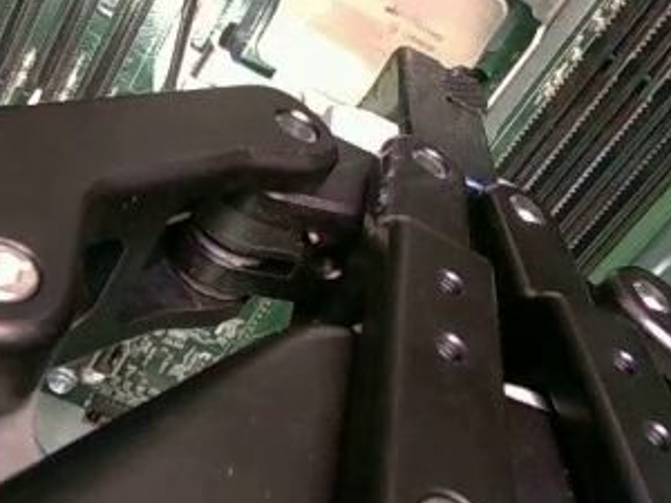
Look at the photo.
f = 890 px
**Tell me the distance from the viewpoint to point (171, 59).
(A) 2.9cm (B) 5.5cm (C) 10.2cm (D) 19.0cm**
D

**What is the depth value of point (27, 235)?
(A) 4.9cm (B) 2.0cm (C) 7.5cm (D) 3.1cm**
C

**Depth-wise, which is further back, point (528, 144) or point (32, 186)?
(A) point (528, 144) (B) point (32, 186)**
A

**Tell me the distance from the viewpoint to point (665, 186).
(A) 21.1cm (B) 5.7cm (C) 8.8cm (D) 13.7cm**
A

**Range to point (130, 10)?
(A) 18.5cm (B) 48.9cm (C) 30.1cm (D) 79.4cm**
A

**Point (70, 481) is how far from the camera?
(A) 13.3cm (B) 6.3cm**
B

**Q: distance between point (70, 481) and point (130, 10)?
(A) 6.4cm (B) 14.2cm (C) 21.0cm (D) 9.5cm**
B

